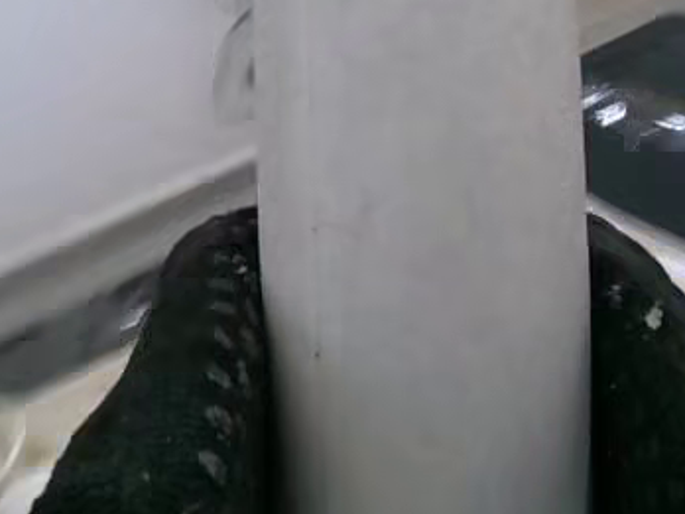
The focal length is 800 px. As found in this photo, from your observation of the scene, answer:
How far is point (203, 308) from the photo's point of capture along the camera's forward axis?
2.91 inches

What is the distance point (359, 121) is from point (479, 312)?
0.020 m

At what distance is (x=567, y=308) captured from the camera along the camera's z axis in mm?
73

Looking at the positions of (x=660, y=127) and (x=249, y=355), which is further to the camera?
(x=660, y=127)

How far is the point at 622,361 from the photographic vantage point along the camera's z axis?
0.240 feet

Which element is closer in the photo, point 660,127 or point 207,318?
point 207,318

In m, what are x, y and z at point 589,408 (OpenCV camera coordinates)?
(0.023, 0.014, 0.075)

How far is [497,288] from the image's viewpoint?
0.229 feet

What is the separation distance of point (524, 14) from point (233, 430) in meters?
0.043

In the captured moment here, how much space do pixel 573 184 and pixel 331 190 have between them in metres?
0.023

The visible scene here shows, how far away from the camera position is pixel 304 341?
0.074 metres

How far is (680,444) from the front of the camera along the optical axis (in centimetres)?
6.5

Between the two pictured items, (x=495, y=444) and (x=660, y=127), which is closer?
(x=495, y=444)

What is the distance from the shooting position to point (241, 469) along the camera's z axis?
0.066 metres

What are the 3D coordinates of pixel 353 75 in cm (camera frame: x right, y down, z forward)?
(0.1, -1.6, 6.8)

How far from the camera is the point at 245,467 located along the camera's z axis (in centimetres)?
6.7

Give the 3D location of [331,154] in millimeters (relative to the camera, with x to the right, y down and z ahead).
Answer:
(-1, -9, 70)

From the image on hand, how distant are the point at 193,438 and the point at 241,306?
1.5cm

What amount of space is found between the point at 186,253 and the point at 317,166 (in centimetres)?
2.1

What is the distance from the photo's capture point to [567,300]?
0.239 ft
